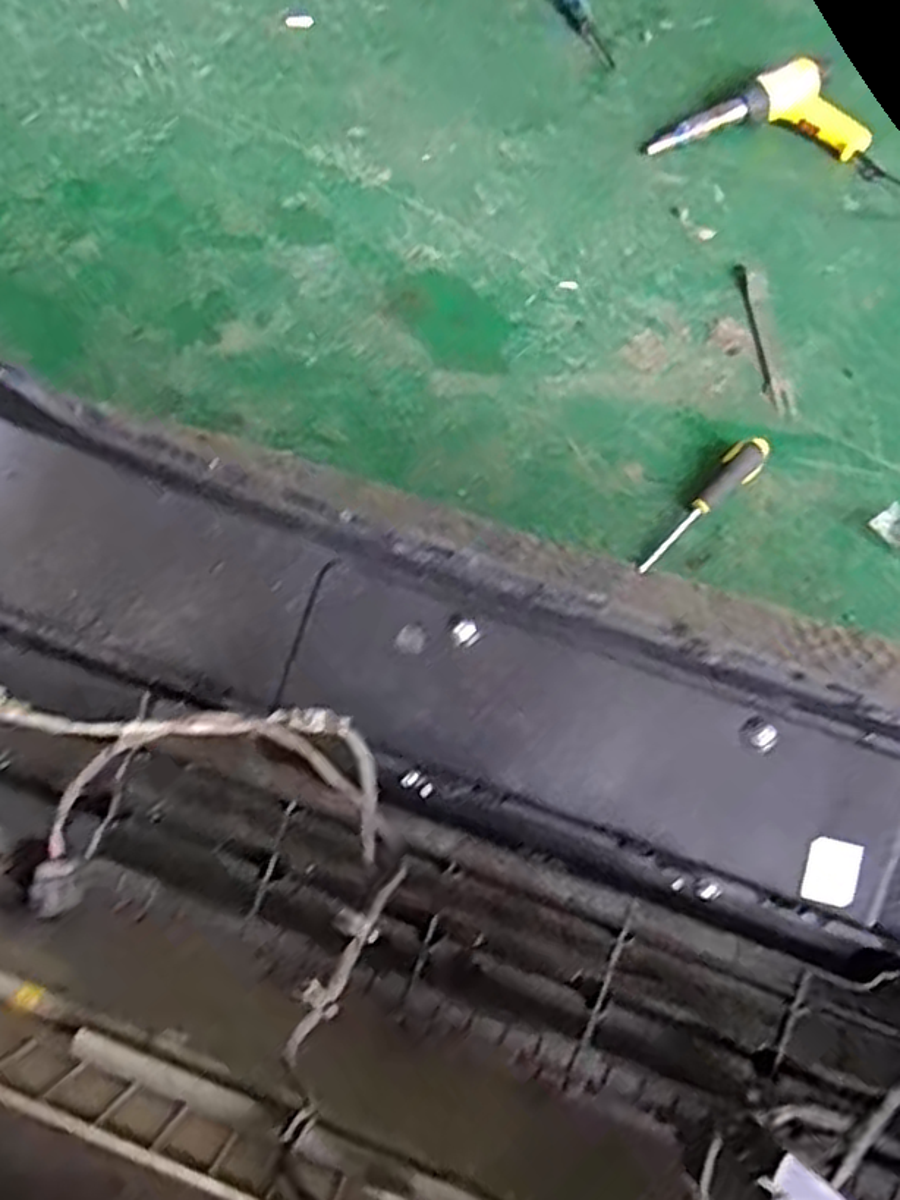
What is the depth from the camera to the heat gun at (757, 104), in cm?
126.6
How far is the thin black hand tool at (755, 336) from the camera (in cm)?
111.9
